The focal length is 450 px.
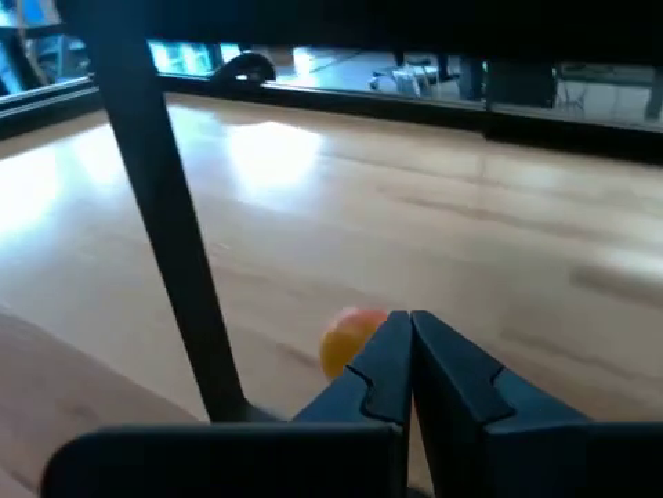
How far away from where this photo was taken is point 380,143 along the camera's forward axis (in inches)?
14.72

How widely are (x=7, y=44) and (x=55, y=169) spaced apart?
7.100 ft

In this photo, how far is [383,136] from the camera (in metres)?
0.39

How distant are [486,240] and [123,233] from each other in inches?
8.62

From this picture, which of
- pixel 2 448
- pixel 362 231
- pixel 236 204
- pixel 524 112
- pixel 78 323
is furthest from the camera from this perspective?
pixel 524 112

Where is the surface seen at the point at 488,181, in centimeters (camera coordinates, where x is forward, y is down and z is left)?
(29.6, -4.6, -10.7)

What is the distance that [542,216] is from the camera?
0.25 meters

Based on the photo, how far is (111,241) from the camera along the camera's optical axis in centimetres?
28.2

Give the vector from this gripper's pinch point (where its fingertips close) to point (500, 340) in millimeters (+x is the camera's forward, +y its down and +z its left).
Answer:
(70, 19, -49)

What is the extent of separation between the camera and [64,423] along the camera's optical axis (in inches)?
6.76

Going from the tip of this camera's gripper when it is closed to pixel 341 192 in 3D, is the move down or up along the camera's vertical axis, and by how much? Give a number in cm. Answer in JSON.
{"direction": "up", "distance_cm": 5.6}

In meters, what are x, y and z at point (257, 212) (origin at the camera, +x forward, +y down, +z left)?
(0.294, -0.024, 0.046)

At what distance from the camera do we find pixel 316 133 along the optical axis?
41.1cm

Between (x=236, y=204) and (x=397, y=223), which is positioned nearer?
(x=397, y=223)

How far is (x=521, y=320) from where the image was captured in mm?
186

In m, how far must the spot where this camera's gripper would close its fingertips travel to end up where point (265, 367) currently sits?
0.09

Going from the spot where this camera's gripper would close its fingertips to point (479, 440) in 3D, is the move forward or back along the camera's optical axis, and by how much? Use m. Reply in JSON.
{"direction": "back", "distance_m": 0.051}

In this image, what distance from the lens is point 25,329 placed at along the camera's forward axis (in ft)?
0.72

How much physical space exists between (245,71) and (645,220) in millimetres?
450

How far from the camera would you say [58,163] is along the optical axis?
40.4 cm

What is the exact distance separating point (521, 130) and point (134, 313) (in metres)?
0.31

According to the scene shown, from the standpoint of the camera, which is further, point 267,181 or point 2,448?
point 267,181

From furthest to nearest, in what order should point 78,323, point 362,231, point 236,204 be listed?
point 236,204, point 362,231, point 78,323

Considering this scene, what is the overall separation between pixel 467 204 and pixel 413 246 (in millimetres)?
58

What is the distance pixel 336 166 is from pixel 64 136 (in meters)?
0.30

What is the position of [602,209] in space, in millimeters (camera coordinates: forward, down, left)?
(251, -24, -162)

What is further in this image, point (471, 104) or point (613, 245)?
point (471, 104)
